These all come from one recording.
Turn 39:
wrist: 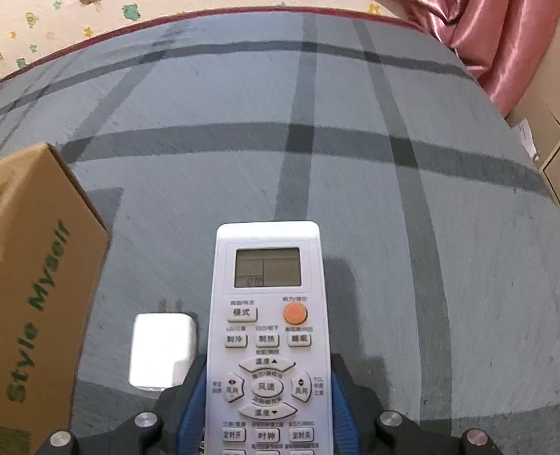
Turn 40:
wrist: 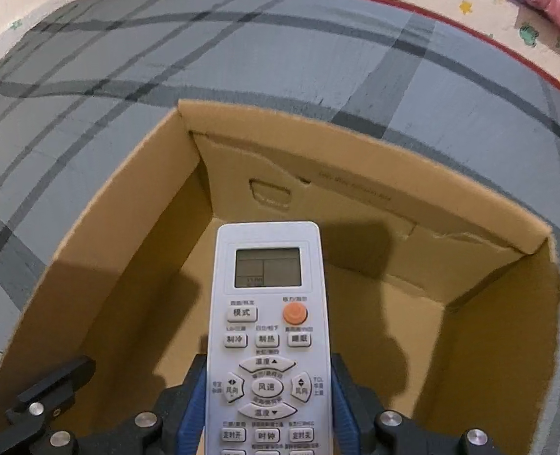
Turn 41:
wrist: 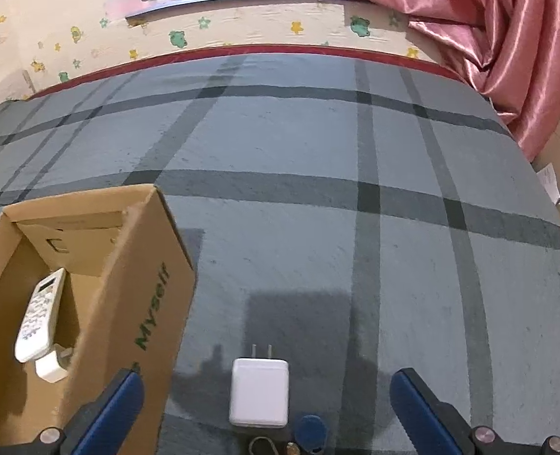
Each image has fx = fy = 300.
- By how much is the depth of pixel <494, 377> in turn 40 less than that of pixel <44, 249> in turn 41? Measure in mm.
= 158
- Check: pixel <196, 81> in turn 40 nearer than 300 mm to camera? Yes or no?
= No.
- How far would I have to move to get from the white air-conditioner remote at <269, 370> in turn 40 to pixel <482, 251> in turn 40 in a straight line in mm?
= 131
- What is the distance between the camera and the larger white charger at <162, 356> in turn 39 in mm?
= 168
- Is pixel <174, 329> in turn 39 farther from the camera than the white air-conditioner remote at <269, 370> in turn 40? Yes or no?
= Yes.
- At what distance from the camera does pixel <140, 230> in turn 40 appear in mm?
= 155
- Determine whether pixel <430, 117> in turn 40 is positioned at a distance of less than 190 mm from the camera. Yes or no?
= No.
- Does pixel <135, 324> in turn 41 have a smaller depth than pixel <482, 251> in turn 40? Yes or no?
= No.
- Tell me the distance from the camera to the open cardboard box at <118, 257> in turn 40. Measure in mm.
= 143
